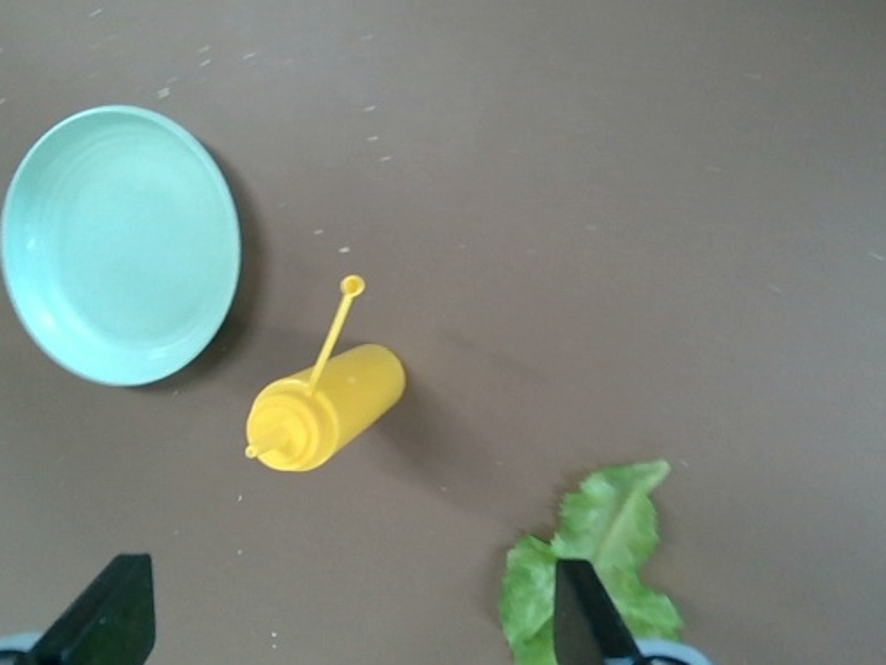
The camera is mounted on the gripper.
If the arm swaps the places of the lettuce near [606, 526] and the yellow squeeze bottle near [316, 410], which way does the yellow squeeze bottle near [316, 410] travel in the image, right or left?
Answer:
right
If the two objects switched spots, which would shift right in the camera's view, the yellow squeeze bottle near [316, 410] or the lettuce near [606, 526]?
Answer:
the yellow squeeze bottle
